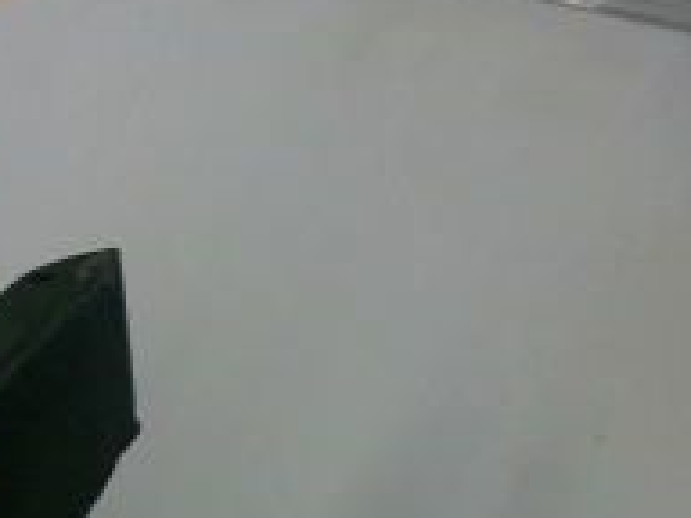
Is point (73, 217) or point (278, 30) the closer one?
point (73, 217)

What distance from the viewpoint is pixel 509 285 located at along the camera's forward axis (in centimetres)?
24.8

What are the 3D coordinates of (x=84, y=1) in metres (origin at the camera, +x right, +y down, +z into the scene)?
(-0.136, -0.134, 0.405)

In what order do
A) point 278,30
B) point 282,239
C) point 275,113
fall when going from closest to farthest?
point 282,239, point 275,113, point 278,30

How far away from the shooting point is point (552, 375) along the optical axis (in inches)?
8.80

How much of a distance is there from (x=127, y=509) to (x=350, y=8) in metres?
0.263

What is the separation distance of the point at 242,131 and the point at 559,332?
0.153 m

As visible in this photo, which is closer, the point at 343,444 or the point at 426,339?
the point at 343,444

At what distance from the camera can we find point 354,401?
0.223 meters

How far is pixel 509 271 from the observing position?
25.2cm

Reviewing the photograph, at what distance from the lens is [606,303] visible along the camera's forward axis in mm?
240

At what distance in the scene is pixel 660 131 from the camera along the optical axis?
29.5 cm

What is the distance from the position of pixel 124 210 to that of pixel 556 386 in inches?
6.50

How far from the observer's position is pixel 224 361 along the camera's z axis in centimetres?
23.7

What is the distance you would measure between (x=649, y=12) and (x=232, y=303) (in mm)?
233

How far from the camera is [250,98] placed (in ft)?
1.088

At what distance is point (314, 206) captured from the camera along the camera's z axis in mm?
281

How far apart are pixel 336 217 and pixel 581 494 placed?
0.125m

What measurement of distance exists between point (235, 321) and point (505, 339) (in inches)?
3.29

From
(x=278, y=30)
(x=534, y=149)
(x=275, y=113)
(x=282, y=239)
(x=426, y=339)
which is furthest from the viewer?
(x=278, y=30)

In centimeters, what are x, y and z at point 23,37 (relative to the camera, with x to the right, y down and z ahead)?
(-15.8, -10.9, 38.3)

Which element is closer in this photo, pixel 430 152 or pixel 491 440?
pixel 491 440

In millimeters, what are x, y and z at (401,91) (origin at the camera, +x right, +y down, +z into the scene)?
(24, -71, 328)
